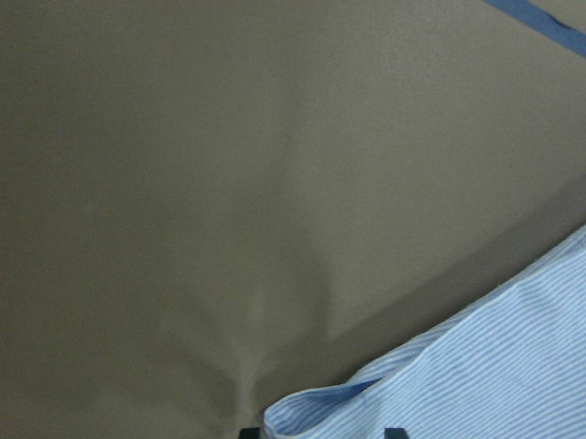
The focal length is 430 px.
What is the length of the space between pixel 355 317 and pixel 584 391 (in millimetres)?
115

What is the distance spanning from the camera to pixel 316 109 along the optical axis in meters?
0.16

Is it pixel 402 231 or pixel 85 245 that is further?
pixel 402 231

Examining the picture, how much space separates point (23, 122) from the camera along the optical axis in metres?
0.14

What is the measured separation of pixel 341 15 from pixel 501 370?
16.0 cm

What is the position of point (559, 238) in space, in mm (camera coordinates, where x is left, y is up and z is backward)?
(-125, -8, -199)

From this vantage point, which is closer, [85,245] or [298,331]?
[85,245]

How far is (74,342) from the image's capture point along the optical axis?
14.6cm

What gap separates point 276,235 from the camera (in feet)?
0.53

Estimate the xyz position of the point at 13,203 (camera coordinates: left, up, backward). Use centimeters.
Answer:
(9.1, 0.6, -13.8)

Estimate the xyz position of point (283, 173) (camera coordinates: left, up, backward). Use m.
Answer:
(0.004, 0.018, -0.161)

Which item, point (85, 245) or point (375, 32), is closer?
point (85, 245)

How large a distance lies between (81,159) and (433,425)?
0.559ft

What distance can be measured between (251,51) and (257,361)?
0.381 ft

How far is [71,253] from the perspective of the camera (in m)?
0.14

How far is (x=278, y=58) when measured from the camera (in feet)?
0.52

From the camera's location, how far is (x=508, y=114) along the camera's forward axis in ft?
0.61

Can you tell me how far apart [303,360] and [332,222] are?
56 mm

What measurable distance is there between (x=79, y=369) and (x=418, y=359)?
12.6cm

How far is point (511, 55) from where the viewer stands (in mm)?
185

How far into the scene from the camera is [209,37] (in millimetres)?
151
